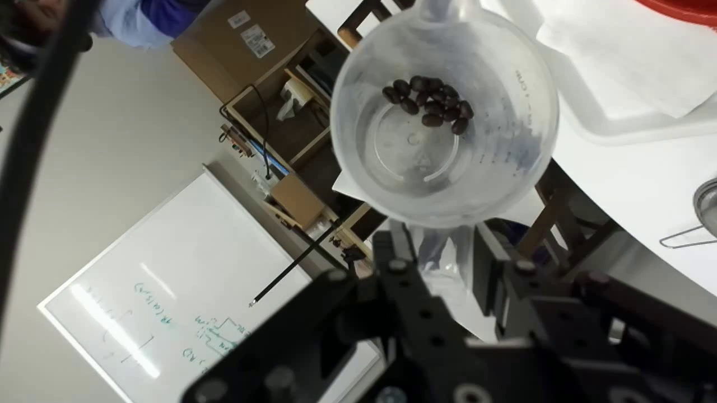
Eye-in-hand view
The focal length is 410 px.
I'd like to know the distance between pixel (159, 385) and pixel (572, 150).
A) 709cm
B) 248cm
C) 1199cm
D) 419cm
B)
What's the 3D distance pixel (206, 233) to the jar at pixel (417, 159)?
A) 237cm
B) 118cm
A)
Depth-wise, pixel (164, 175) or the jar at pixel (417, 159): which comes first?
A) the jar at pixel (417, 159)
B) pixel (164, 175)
A)
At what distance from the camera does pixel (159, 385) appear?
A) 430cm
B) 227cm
B)
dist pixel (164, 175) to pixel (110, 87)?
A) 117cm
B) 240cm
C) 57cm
C)
